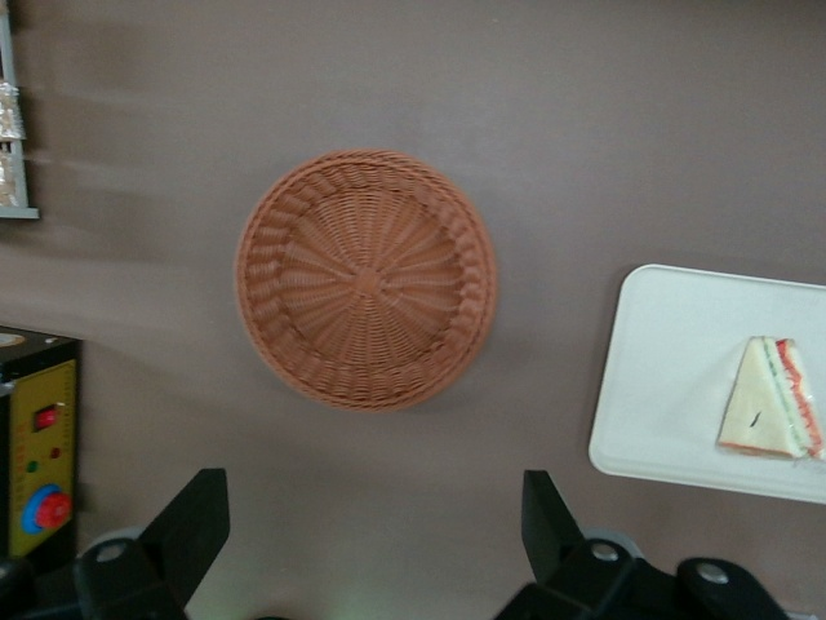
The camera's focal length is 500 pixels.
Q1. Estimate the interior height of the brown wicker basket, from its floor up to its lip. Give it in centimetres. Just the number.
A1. 5

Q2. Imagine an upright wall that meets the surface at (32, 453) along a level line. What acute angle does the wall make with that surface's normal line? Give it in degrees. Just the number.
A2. 87

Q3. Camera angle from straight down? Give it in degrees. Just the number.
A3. 11

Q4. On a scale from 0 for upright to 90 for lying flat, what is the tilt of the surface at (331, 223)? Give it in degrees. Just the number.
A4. 88

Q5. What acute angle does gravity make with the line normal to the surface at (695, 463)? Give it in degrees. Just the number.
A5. 0

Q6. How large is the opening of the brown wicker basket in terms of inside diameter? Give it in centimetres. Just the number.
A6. 27

